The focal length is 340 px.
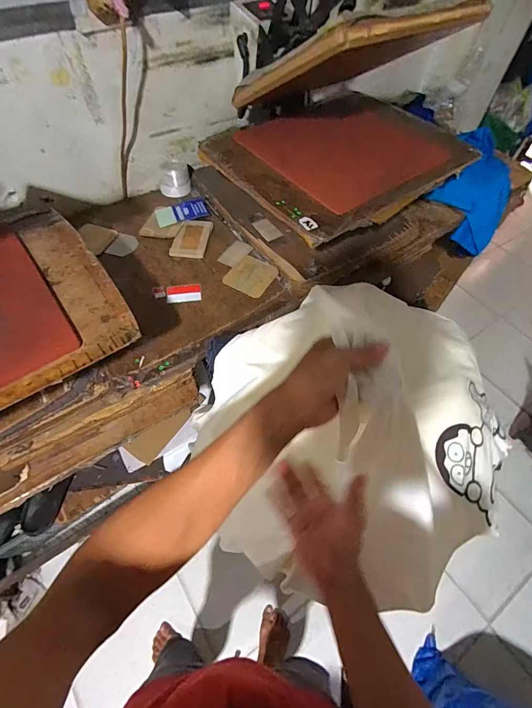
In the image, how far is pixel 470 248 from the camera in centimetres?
115.6

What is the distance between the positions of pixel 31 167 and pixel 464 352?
3.666 feet

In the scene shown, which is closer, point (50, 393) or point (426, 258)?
point (50, 393)

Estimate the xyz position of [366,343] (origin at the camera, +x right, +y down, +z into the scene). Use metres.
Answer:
(0.105, -0.011, 0.357)

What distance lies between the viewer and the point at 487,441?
59.8 cm

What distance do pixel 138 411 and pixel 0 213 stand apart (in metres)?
0.662

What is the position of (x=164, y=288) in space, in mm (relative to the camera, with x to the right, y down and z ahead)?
(-248, -162, 844)

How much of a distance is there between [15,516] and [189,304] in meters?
0.882

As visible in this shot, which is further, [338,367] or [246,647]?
[246,647]

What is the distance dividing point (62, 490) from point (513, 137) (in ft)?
7.897

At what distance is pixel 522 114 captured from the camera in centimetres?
156.0

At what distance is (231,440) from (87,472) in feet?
3.188

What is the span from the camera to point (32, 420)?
675 mm

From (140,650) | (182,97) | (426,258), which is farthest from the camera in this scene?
(426,258)

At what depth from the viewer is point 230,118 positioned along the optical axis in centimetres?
106.0

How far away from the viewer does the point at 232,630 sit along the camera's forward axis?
116.1 cm

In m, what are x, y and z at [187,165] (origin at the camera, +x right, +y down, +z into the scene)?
(-0.247, -0.595, 1.086)

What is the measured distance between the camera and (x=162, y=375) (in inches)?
29.08

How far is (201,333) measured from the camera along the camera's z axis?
791 millimetres

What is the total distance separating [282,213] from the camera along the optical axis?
713 millimetres

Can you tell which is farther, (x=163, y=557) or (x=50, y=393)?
(x=50, y=393)

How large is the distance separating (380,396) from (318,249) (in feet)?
2.174

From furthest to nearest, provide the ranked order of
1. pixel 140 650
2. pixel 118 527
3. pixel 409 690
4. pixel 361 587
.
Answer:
1. pixel 140 650
2. pixel 361 587
3. pixel 409 690
4. pixel 118 527
